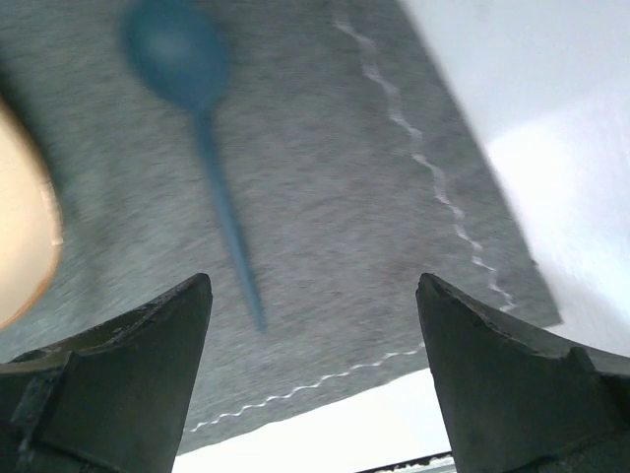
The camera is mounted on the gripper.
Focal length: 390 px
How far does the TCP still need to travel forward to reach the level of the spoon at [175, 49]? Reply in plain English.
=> The spoon at [175, 49] is 0.073 meters ahead.
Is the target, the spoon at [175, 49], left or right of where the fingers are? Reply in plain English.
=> Going by the photo, left.
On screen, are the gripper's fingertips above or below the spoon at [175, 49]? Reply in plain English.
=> The gripper's fingertips appear below the spoon at [175, 49] in the image.
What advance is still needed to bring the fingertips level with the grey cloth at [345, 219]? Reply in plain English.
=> Looks like 0.045 meters.
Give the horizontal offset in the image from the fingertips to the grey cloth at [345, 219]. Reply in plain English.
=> That's 0.015 meters to the right.
